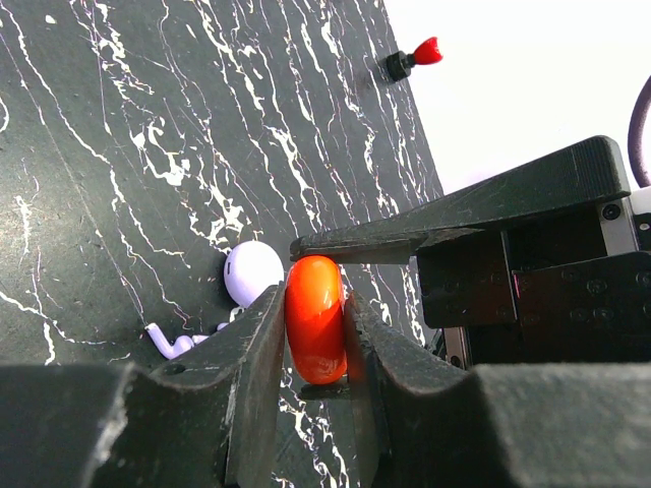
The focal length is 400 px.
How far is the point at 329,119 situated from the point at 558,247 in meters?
0.315

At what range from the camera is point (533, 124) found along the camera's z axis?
0.634 meters

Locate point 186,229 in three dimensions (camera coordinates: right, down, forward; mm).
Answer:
(-86, -11, 261)

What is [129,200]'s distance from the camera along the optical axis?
0.233m

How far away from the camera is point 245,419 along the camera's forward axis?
0.222 feet

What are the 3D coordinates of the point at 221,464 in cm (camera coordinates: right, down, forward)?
(-1.5, 3.4, 6.2)

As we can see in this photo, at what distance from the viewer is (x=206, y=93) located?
11.69 inches

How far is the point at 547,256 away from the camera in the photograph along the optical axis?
16.7 centimetres

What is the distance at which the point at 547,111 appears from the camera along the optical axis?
24.34 inches

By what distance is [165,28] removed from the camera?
27.5 centimetres

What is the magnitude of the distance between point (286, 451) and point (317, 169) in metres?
0.254

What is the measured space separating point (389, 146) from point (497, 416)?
0.548m

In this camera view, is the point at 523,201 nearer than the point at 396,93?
Yes

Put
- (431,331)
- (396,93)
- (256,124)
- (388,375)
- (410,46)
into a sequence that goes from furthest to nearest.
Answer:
1. (410,46)
2. (396,93)
3. (431,331)
4. (256,124)
5. (388,375)

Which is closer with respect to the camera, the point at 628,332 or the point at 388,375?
the point at 388,375

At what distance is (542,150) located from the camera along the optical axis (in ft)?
2.104

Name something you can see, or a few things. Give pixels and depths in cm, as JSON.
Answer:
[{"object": "red round case", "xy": [316, 336], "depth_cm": 13.2}, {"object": "purple round case", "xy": [252, 272], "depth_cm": 27.5}]

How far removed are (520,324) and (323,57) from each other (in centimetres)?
38.4
